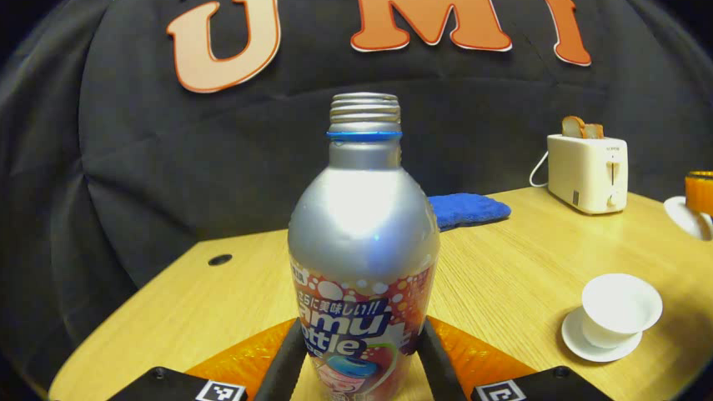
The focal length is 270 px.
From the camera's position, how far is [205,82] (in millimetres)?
415

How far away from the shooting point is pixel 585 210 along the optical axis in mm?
372

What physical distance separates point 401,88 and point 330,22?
0.203 m

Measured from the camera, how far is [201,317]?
0.256m

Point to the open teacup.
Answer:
(619, 308)

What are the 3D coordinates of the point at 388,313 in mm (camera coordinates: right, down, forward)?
(12, 46, 88)

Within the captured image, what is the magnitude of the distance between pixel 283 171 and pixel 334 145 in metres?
0.442

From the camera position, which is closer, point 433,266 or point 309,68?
point 433,266

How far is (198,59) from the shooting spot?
0.392 meters

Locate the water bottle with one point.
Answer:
(363, 258)

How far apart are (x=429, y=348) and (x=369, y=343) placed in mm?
35

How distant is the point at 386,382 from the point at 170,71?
638 mm

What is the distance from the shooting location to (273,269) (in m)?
0.375

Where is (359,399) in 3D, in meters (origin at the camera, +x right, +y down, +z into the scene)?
(0.002, 0.125, 0.109)

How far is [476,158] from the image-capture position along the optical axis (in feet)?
1.743

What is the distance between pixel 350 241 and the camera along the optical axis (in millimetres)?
82

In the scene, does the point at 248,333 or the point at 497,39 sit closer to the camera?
the point at 248,333

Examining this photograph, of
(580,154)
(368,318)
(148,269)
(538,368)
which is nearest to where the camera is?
(368,318)

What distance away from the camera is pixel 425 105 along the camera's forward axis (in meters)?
0.474
